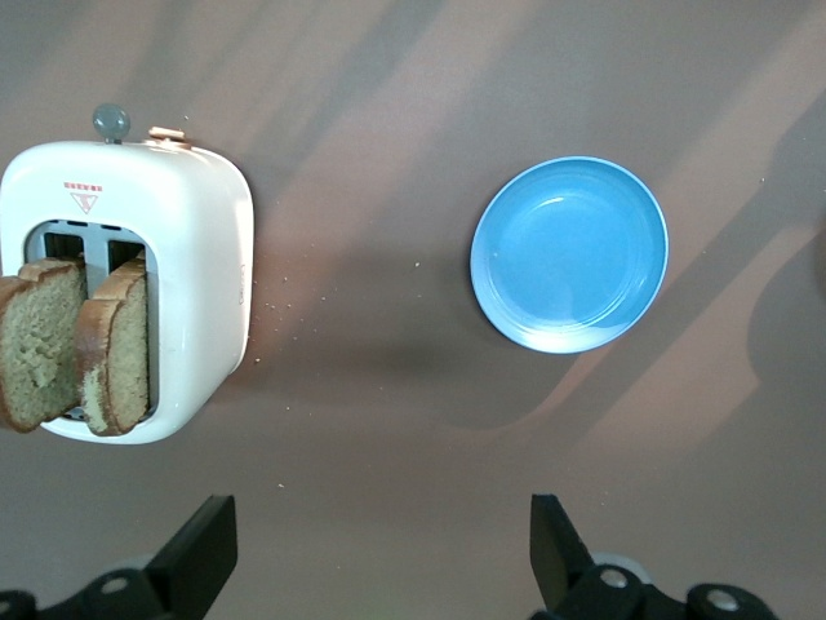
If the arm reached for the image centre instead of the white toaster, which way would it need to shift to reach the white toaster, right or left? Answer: left
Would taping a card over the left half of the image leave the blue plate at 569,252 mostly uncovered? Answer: yes
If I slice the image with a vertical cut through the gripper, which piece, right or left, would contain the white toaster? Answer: left
